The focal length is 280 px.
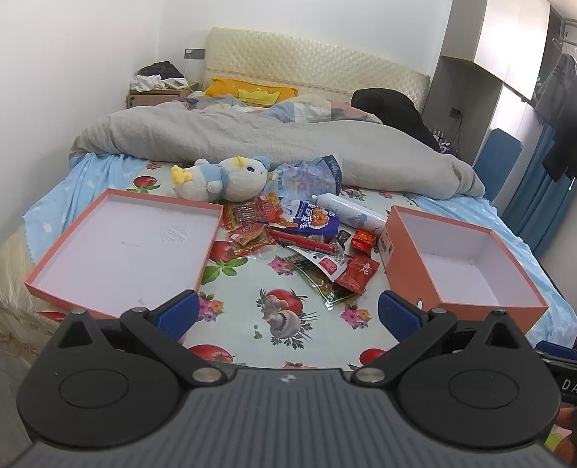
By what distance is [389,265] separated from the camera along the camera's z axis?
576 mm

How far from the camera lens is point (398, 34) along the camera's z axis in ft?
5.58

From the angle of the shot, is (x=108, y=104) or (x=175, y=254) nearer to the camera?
(x=175, y=254)

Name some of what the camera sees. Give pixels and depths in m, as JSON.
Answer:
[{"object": "blue plastic bag", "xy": [309, 173], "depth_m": 0.740}, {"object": "grey duvet", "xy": [274, 136], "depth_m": 0.948}, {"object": "long red stick", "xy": [300, 241], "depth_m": 0.586}, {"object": "white bottle", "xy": [349, 213], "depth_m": 0.692}, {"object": "empty deep orange box", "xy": [471, 263], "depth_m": 0.679}, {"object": "empty shallow orange lid", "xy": [119, 251], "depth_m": 0.476}]

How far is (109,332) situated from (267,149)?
2.673 ft

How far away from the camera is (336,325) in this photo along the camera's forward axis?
45.1 cm

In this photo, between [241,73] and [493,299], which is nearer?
[493,299]

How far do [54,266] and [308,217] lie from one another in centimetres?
57.4

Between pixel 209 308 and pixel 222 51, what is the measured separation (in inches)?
81.04

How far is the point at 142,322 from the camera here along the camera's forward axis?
0.08m

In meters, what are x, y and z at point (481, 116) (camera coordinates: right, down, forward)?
(1.607, -0.970, 1.731)

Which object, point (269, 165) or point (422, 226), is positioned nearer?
point (422, 226)

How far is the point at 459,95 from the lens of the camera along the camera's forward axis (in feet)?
6.24

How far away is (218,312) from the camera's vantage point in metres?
0.43

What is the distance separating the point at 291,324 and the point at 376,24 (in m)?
2.32

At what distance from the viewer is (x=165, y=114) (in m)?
0.83

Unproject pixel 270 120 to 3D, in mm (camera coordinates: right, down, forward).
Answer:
(-76, -478, 1100)

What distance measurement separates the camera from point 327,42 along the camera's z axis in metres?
1.79
